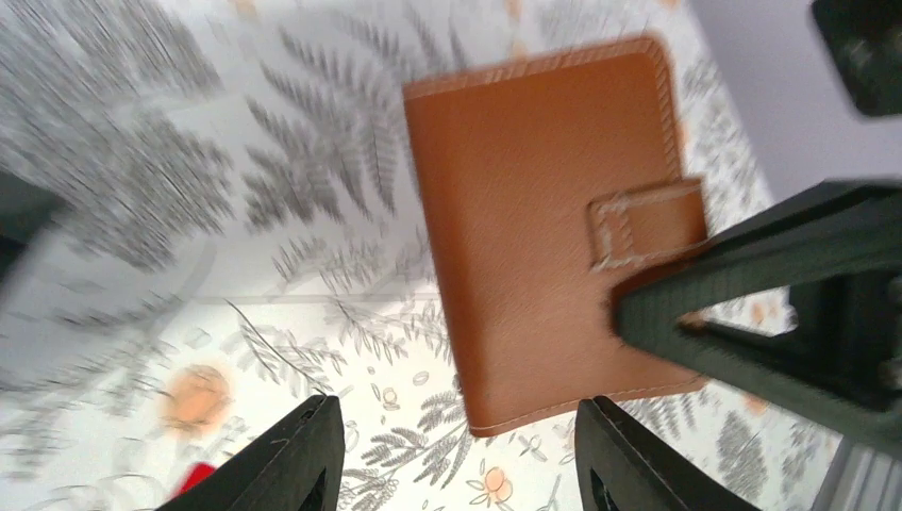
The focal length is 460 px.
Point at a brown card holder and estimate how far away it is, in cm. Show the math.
Pixel: (562, 201)
Edge pixels: (435, 262), (702, 208)
Size in pixels = sqrt((702 - 435)^2 + (262 - 208)^2) = 272 px
Physical size ≈ 7.4 cm
Distance = focal length * physical size / size in pixels = 460 * 7.4 / 272 = 12.5 cm
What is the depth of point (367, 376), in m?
0.194
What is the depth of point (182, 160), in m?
0.173
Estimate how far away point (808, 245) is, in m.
0.104
